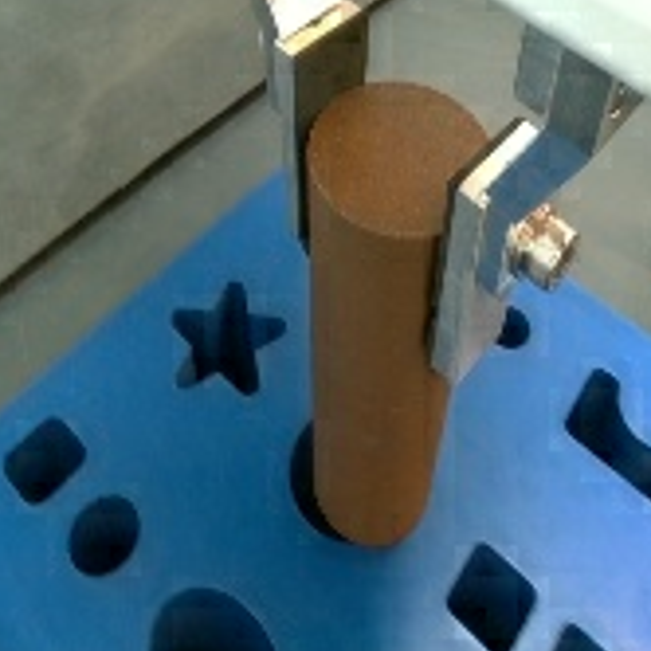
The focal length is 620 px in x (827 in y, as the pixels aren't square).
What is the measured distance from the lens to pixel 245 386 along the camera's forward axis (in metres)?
0.274

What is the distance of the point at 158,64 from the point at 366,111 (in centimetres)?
26.8

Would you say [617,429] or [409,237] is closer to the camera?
[409,237]

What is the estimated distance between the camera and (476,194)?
4.49 inches

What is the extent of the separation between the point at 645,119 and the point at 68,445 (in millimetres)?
395

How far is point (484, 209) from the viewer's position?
0.114 meters

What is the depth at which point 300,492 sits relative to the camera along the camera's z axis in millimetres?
224

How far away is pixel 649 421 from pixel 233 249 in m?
0.174

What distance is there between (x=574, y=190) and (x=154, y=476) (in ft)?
0.947

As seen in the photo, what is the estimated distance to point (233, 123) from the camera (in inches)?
15.95

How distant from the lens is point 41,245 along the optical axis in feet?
1.099

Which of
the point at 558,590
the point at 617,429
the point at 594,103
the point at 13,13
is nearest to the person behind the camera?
the point at 594,103

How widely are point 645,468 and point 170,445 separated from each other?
175mm

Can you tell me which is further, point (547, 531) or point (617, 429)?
point (617, 429)

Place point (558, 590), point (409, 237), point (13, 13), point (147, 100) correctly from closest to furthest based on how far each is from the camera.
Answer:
point (409, 237)
point (558, 590)
point (13, 13)
point (147, 100)

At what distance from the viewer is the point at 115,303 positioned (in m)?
0.321

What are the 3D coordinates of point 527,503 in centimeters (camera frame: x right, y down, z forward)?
(6.9, 4.6, 20.4)

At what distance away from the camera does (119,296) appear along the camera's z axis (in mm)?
324

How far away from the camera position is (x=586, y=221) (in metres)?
0.361

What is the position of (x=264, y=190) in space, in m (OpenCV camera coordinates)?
(-0.028, -0.046, 0.288)

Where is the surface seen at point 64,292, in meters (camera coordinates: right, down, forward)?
(-0.135, -0.013, 0.325)

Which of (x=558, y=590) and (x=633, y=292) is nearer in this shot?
(x=558, y=590)

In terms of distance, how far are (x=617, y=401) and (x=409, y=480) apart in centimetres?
10.1
